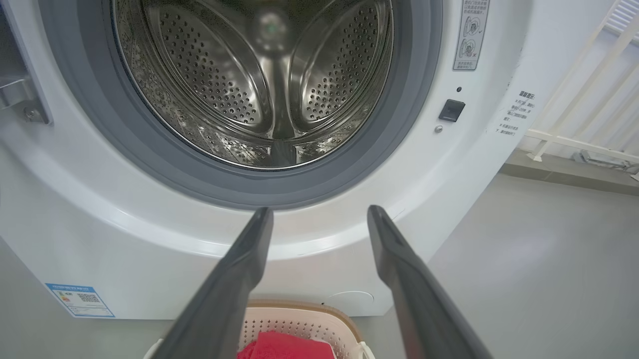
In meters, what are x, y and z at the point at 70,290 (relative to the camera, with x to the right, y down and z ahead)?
(-0.366, 0.172, 0.336)

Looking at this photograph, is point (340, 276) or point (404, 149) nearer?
point (404, 149)

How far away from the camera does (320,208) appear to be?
31.7 cm

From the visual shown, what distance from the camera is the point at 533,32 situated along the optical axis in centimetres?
19.6

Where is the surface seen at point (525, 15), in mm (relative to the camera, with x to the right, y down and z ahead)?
(171, -132, 190)

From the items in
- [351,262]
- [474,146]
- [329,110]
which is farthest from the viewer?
[329,110]

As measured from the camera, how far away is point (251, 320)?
0.36 meters

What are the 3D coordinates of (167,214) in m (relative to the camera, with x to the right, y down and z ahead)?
(-0.184, 0.050, 0.292)

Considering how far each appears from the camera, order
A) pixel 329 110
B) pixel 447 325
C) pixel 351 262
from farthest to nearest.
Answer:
pixel 329 110
pixel 351 262
pixel 447 325

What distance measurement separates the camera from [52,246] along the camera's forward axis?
0.905 feet

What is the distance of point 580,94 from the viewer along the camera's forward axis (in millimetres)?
1158

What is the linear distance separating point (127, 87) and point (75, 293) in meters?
0.33

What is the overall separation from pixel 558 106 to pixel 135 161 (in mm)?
1764

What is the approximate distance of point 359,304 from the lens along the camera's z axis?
17.89 inches

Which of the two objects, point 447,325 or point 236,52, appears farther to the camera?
point 236,52

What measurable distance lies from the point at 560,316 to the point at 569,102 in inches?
45.24

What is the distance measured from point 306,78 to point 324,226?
1.107ft

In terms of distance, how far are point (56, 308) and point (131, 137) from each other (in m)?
0.43

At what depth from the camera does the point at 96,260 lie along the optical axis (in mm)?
299

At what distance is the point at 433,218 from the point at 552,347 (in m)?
0.56

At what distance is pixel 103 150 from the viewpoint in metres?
0.23

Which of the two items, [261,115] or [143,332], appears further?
[261,115]

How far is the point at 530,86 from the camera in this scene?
0.742 ft
